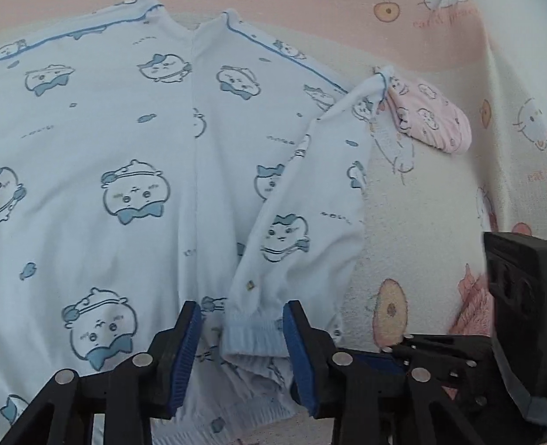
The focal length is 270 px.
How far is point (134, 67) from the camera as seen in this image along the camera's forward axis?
0.555 ft

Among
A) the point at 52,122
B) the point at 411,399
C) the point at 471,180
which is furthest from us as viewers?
the point at 471,180

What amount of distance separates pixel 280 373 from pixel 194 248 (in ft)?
0.294

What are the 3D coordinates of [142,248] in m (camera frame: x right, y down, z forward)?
(-0.071, 0.013, 0.135)

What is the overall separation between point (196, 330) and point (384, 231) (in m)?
0.198

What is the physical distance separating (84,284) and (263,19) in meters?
0.349

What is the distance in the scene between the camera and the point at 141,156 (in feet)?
0.495

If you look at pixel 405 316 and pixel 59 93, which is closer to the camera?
pixel 59 93

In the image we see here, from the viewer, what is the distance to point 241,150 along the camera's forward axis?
7.45 inches

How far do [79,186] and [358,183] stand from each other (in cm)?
21.5

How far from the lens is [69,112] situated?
0.443 feet

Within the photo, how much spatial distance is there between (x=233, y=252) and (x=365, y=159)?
167 millimetres

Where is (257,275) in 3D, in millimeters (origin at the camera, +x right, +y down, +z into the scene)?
(-9, 31, 157)

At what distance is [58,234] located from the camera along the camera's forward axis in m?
0.113

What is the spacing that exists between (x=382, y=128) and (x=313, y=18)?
0.226 meters

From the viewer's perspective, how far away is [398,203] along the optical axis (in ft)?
0.874

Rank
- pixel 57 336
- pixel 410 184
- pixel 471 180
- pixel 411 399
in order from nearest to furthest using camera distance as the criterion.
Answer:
pixel 411 399
pixel 57 336
pixel 410 184
pixel 471 180

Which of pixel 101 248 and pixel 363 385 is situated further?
pixel 101 248

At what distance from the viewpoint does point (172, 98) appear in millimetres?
176

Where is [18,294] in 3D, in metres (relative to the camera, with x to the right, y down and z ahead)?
(-0.134, 0.036, 0.091)

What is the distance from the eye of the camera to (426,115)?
1.149 feet

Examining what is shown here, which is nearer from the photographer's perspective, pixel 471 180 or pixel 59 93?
pixel 59 93

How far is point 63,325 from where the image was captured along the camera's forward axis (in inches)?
3.97
